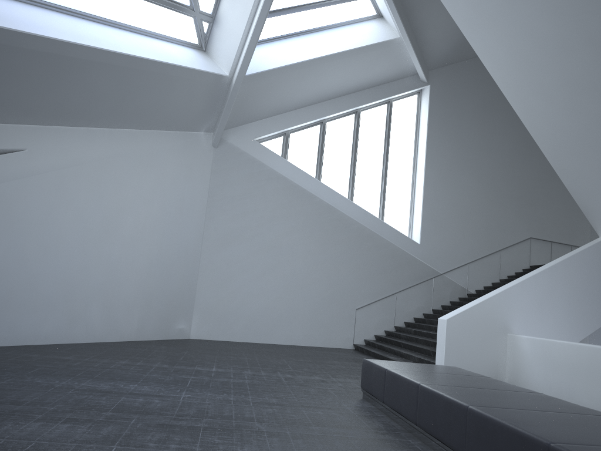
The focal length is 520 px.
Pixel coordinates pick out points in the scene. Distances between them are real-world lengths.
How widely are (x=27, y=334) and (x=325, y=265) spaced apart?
353 inches

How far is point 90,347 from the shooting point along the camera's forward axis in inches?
414

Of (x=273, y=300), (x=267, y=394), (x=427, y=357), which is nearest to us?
(x=267, y=394)

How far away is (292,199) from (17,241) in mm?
8403

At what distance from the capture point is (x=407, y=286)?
17.7m

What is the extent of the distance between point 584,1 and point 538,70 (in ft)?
7.60

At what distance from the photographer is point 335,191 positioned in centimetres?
1696

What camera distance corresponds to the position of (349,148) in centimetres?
1804

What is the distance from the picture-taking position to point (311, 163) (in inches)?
685

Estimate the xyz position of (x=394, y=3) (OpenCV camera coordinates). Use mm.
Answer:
(2562, -6065, 14247)

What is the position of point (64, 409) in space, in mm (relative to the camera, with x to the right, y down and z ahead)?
(-2400, 1874, 5301)

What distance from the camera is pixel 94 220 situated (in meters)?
11.3

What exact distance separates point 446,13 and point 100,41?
11180 millimetres

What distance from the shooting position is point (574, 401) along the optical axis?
28.6 feet

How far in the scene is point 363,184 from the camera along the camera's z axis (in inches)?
714

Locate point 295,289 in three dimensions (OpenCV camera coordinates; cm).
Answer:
(-15, 198, 1605)

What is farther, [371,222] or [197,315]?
[371,222]

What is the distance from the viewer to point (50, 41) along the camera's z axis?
8.95 metres

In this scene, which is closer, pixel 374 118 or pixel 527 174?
pixel 374 118

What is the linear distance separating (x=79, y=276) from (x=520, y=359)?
30.3 feet

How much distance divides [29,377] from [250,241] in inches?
361

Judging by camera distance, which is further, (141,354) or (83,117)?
(83,117)

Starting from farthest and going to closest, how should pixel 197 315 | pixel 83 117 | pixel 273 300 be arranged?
pixel 273 300, pixel 197 315, pixel 83 117
